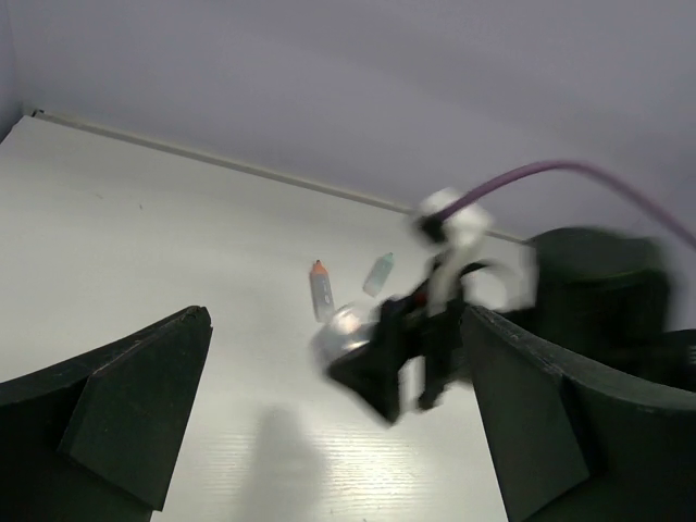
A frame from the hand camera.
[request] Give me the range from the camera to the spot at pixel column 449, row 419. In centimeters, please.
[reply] About 53.7 cm from the camera.
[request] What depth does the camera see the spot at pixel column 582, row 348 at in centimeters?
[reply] Looks like 22.7 cm.
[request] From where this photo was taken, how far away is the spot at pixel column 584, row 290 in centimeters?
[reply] Roughly 21.0 cm from the viewpoint.
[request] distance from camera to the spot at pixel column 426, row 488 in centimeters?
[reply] I'd say 46.4 cm.
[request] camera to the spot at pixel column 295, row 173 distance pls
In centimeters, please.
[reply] 77.2 cm from the camera.
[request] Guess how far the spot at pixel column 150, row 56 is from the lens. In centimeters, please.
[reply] Depth: 60.5 cm.
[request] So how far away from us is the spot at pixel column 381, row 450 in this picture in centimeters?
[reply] It's about 47.3 cm away.
